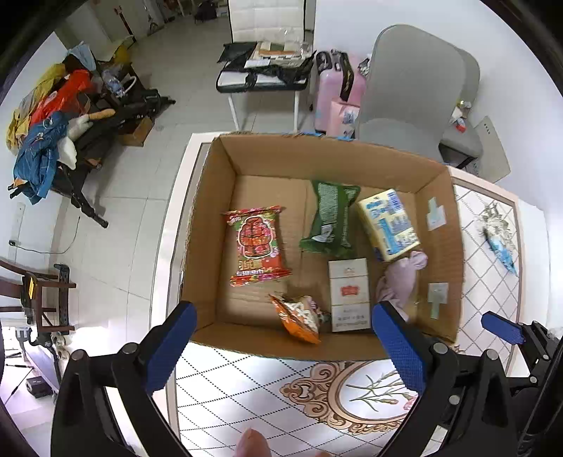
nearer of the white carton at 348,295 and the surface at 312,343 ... the surface at 312,343
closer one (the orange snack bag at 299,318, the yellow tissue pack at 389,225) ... the orange snack bag
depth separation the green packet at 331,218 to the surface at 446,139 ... 16.8 in
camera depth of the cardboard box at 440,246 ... 10.2 in
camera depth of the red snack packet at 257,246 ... 11.7 in
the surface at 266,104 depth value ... 50.1 in
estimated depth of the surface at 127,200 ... 45.8 in
